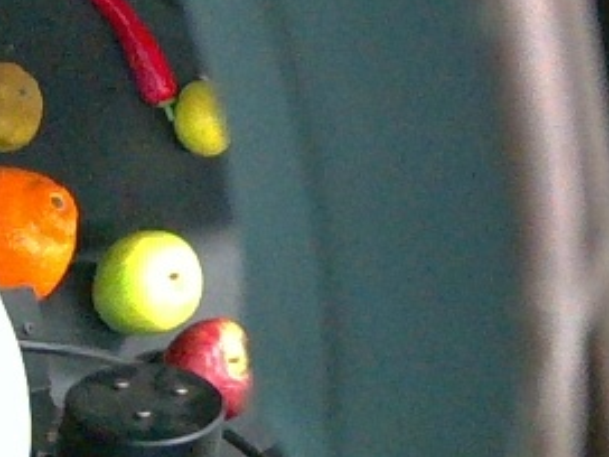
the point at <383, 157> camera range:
0.065 m.
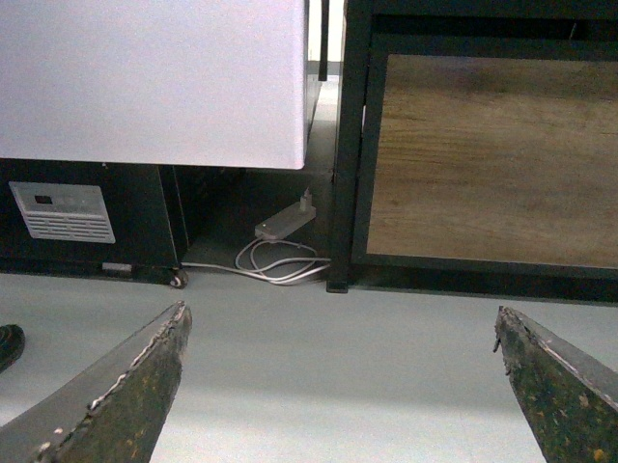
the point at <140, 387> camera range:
0.075 m.
